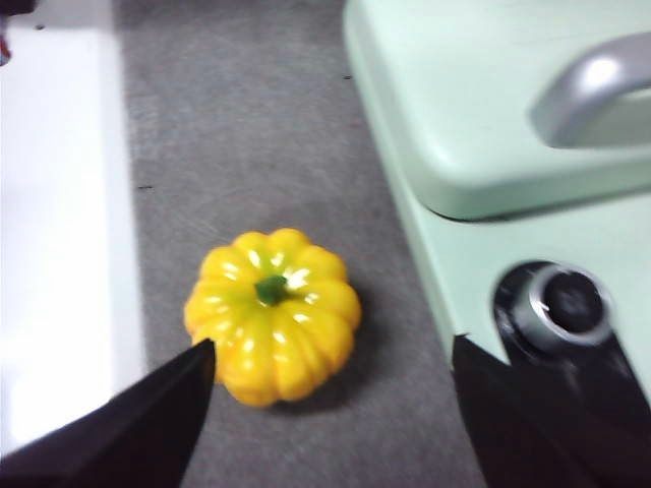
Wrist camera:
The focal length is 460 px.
- Please report the distance between the lens and the point at x=46, y=143. (Unit: meters)
= 0.291
- At what distance from the camera does the point at x=226, y=38 appear (meters)?
= 0.336
- What is the true 3D distance from the point at x=398, y=110 to the point at x=462, y=74 (meters)?
= 0.033
- nearer the camera? the point at x=462, y=74 or the point at x=90, y=233
= point at x=462, y=74
- Which is farther away in this picture, the point at x=132, y=22 or the point at x=423, y=88?
= point at x=132, y=22
- Camera-to-point at x=398, y=110 range (meters)?
= 0.214
- How far do you reckon the point at x=423, y=88 is from the point at x=132, y=22 (meters)?
= 0.246
- How far apart, point to point, are the point at x=90, y=233 and the point at x=46, y=143 (meters)?
= 0.074
